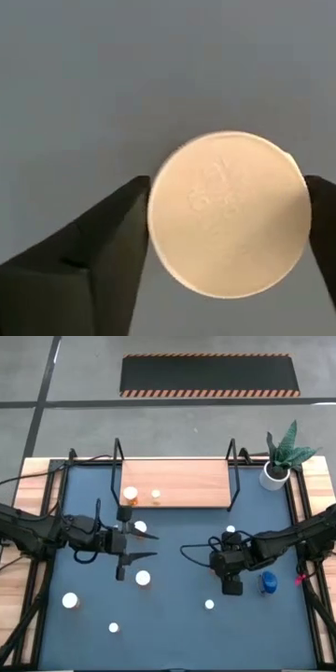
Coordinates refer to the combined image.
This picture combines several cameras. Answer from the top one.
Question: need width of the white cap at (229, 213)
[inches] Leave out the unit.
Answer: 1.7

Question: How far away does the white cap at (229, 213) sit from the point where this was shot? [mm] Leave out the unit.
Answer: 94

